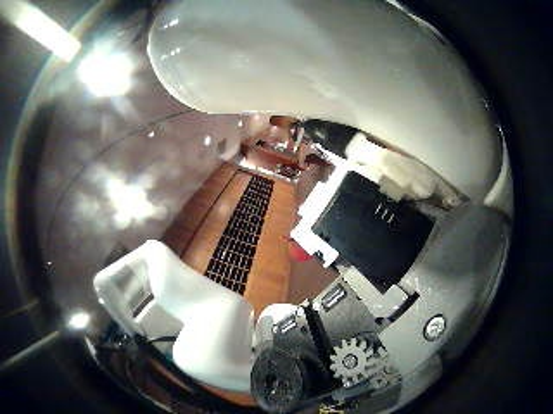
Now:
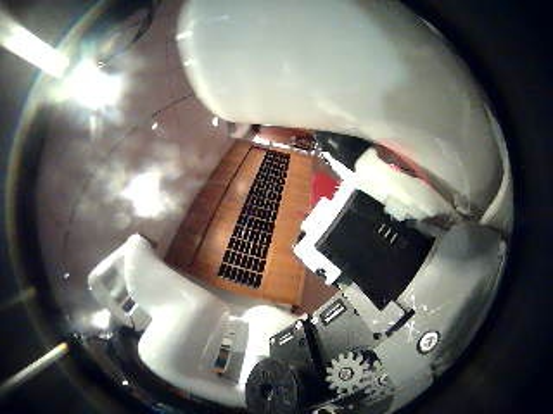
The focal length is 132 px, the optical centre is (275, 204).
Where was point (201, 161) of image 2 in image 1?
[191, 174]
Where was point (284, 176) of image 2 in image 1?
[267, 201]
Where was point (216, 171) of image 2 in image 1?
[203, 188]
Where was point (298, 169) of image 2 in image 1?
[281, 195]
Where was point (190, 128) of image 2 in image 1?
[183, 143]
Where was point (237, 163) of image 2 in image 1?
[224, 183]
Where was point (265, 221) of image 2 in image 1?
[246, 244]
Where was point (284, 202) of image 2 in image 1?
[266, 226]
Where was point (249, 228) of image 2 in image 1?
[230, 250]
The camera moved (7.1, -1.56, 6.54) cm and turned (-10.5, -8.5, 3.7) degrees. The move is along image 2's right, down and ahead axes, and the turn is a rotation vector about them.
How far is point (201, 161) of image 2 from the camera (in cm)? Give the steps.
In image 1: (191, 174)
Lens distortion: too large to triangulate
Depth by eye: about 288.3 cm
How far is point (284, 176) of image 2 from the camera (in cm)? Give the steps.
In image 1: (267, 201)
Lens distortion: small
Corrected for the turn = (267, 201) rotated by (10.5, 8.5, -3.7) degrees = (286, 176)
Parallax in x = 286 - 284 = 2 px, too small to triangulate
Depth by eye: about 384.5 cm
